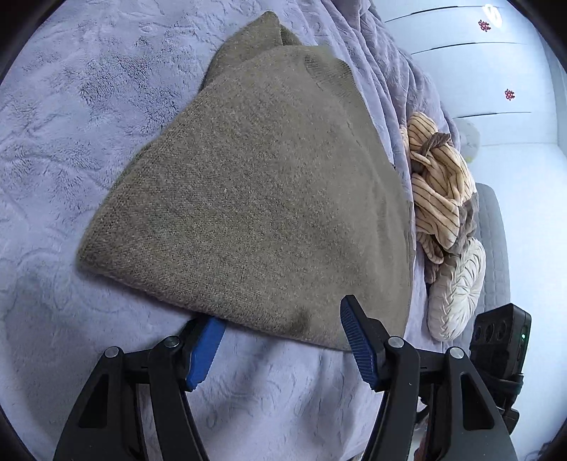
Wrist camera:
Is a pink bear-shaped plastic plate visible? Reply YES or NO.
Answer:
NO
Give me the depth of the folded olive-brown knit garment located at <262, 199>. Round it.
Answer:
I'd say 11 centimetres.
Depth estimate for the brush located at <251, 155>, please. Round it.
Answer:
There isn't a brush in this view.
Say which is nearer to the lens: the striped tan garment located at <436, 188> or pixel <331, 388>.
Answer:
That would be pixel <331, 388>.
